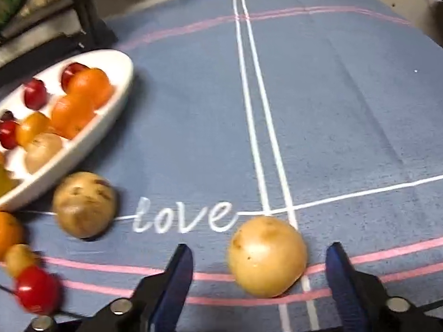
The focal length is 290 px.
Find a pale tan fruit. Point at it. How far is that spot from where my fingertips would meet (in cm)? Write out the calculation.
Where the fingertips would meet: at (263, 256), depth ≈ 12.9 cm
Pale tan fruit: at (266, 256), depth ≈ 11.8 cm
Forward = object depth - fingertip depth = 11.8 - 12.9 = -1.1 cm
Right of the fingertips ≈ 0.1 cm
Down from the fingertips ≈ -0.3 cm
Straight-line distance = sqrt(forward^2 + right^2 + down^2) = sqrt((-1.1)^2 + 0.1^2 + (-0.3)^2) = 1.1 cm
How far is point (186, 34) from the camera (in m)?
0.333
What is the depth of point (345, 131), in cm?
18.9
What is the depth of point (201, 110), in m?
0.227
